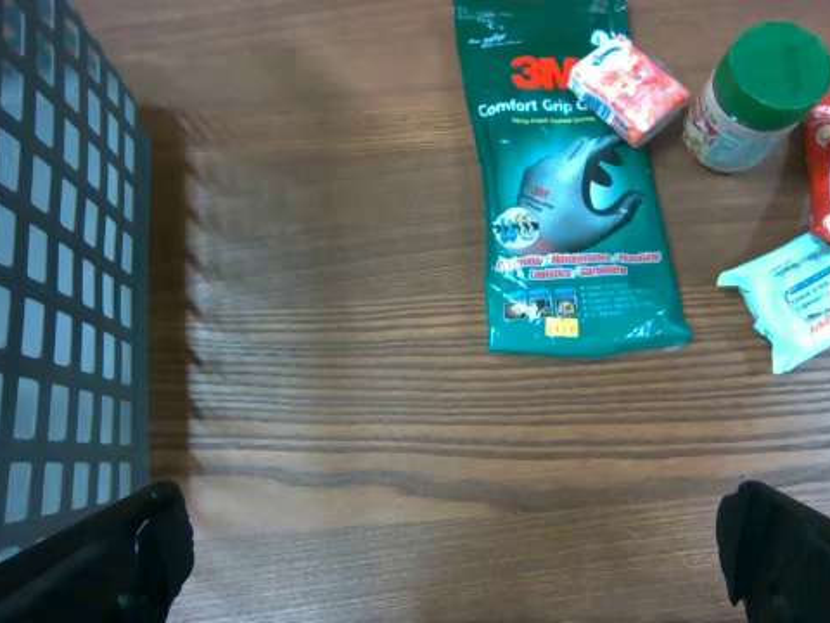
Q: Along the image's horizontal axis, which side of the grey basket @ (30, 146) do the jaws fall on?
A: Right.
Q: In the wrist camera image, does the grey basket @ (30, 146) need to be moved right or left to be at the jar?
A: Right.
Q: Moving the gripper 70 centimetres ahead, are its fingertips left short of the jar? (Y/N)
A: N.
